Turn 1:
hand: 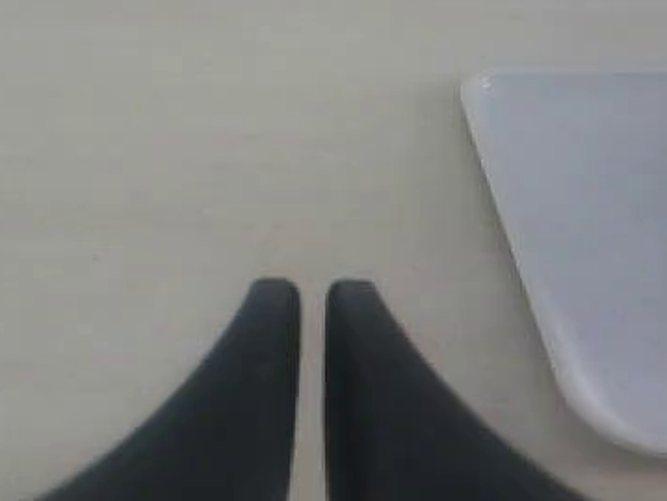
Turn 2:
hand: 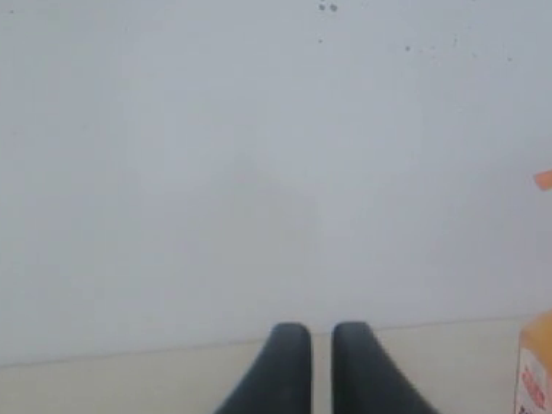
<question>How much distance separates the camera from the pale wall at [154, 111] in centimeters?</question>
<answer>Approx. 61.1 cm.</answer>
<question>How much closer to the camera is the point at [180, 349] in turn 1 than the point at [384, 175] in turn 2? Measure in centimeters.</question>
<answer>27.7 cm.</answer>
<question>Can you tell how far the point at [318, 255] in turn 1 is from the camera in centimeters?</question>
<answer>Approx. 41.7 cm.</answer>
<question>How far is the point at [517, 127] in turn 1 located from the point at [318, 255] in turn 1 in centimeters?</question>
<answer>Approx. 15.7 cm.</answer>
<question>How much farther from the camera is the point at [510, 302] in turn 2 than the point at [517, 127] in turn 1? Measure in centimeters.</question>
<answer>21.0 cm.</answer>
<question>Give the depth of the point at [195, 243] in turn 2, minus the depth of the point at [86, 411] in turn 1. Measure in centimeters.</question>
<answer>31.2 cm.</answer>
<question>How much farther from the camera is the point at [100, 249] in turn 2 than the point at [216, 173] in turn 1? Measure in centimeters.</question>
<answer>19.7 cm.</answer>
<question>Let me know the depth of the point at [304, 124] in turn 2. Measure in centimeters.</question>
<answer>Approx. 62.4 cm.</answer>
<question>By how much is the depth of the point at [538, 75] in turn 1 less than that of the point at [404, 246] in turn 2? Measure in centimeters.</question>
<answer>13.5 cm.</answer>
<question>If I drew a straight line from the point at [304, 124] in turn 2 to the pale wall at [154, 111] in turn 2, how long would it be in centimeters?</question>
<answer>Approx. 12.7 cm.</answer>
